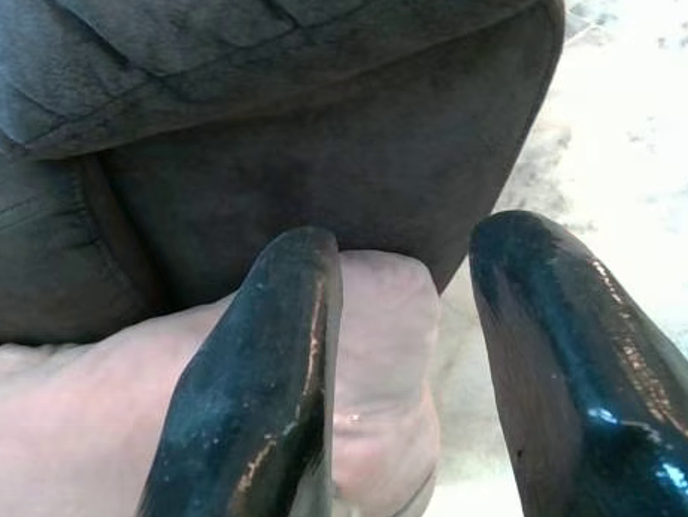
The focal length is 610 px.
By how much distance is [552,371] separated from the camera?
0.213 ft

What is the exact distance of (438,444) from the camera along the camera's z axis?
475mm

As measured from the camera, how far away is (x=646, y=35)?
2.957 ft

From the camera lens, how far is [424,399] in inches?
17.12

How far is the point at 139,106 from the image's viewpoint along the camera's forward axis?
21.0cm

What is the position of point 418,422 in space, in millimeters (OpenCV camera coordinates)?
(53, 115, 428)

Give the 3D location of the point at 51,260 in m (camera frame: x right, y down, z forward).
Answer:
(-0.158, 0.001, 0.316)

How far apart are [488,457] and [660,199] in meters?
0.396

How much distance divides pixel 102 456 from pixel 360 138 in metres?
0.232

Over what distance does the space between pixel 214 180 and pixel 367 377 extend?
15.1 cm

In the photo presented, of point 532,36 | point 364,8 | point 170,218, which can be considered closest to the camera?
point 364,8

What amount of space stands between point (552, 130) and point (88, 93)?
0.716 meters

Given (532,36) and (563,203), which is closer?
(532,36)

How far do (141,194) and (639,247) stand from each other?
610mm

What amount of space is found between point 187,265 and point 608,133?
0.646 meters

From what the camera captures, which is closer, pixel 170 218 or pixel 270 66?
pixel 270 66

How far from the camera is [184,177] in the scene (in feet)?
1.020

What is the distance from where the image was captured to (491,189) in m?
0.352

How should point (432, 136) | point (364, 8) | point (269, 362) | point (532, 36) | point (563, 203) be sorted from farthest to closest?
point (563, 203), point (432, 136), point (532, 36), point (364, 8), point (269, 362)

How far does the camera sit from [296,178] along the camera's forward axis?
0.315m

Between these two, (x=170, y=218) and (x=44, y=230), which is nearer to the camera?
(x=44, y=230)

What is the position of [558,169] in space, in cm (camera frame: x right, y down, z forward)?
(27.6, -11.6, 77.4)

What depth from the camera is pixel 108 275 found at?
1.126 feet
